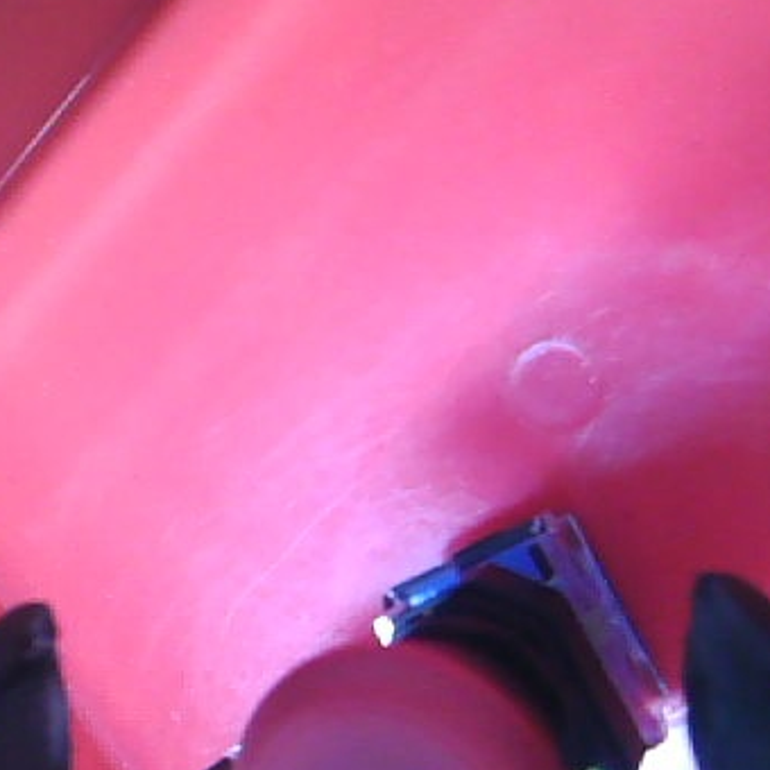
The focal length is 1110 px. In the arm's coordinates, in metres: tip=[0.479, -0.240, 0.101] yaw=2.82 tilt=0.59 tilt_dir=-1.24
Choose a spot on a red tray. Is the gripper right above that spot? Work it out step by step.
Red tray: at (306, 223)
Where the gripper would land: (391, 678)
Error right in the image ≈ -0.040 m
Error up in the image ≈ 0.067 m
Image right, in the arm's axes = (cos(yaw), sin(yaw)) = (cos(2.82), sin(2.82)) = (-0.949, 0.316)
Image up, in the arm's axes = (-sin(yaw), cos(yaw)) = (-0.316, -0.949)
Move = error right · image right + error up · image up = -0.040 · (-0.949, 0.316) + 0.067 · (-0.316, -0.949) = (0.017, -0.076) m
New position = tip + move = (0.479, -0.240) + (0.017, -0.076) = (0.496, -0.316) m
Length of the move = √(0.017² + (-0.076)²) = 0.078 m
Lined up (within 0.02 m)? 0.078 ≥ 0.02, so no
